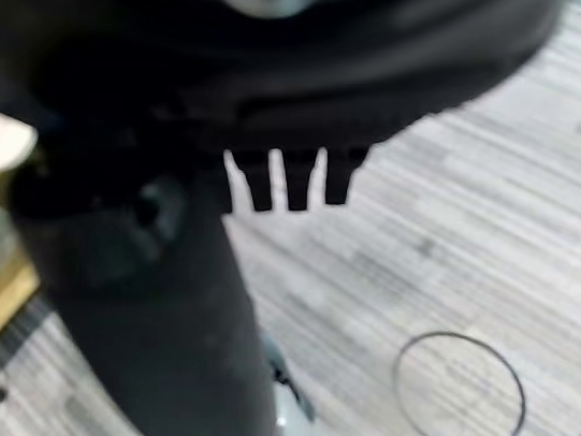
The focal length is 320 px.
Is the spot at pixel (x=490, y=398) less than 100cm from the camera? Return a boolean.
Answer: True
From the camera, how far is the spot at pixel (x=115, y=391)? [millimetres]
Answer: 80mm
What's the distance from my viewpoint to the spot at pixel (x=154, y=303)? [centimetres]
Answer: 7cm
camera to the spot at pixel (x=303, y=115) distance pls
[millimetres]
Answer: 62mm
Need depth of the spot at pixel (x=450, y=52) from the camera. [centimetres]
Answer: 5cm
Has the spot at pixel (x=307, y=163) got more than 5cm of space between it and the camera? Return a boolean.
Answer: True
